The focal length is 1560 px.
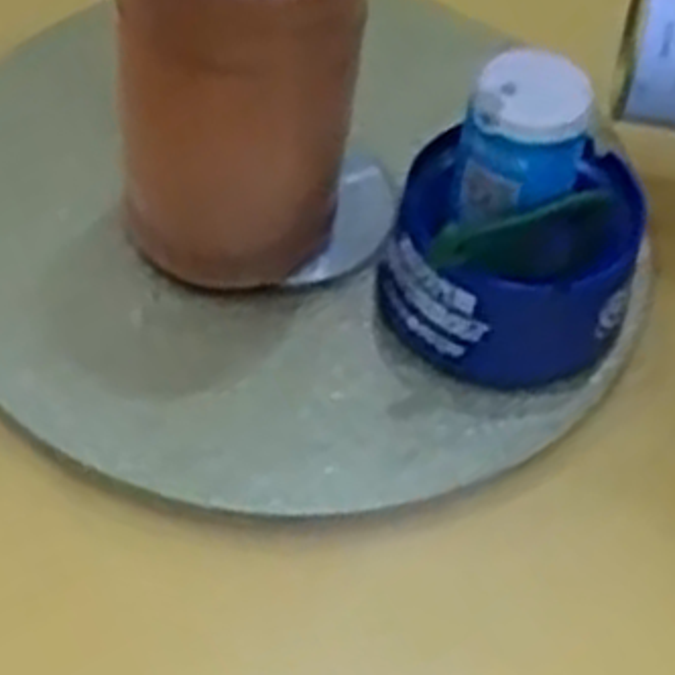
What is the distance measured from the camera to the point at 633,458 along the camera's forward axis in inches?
27.05

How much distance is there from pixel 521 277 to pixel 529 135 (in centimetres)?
6.0

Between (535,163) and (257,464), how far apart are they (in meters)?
0.17

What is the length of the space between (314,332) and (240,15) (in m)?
0.18

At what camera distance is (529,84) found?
0.64m

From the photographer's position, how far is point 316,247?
0.73m

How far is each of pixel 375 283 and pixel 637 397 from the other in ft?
0.43

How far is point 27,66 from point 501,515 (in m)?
0.34

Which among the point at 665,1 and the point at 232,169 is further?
the point at 665,1

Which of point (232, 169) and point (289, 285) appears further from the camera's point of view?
point (289, 285)

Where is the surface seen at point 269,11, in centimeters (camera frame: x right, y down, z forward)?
(-2.5, -11.9, 58.3)

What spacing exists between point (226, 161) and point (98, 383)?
11.5 cm

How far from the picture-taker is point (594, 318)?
2.238 ft

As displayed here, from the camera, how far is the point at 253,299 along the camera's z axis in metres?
0.72

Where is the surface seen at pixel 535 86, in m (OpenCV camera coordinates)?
(0.079, -0.100, 0.643)

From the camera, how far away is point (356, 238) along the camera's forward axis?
74.4 centimetres

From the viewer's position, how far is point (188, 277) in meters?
0.70

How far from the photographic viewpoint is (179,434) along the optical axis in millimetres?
672

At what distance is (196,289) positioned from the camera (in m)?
0.71

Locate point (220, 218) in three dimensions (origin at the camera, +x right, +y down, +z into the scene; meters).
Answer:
(-0.050, -0.050, 0.664)
